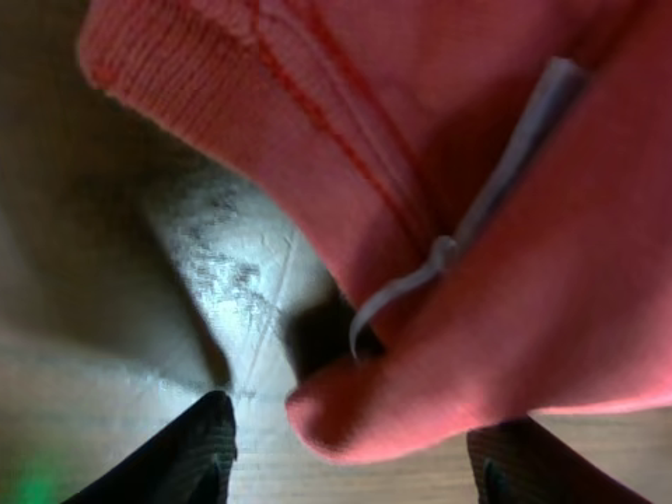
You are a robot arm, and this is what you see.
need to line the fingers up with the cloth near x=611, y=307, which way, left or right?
Right
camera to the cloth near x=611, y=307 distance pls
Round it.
Approximately 0.07 m
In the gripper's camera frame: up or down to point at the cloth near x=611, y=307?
Up
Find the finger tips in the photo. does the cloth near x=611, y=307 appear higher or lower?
Higher
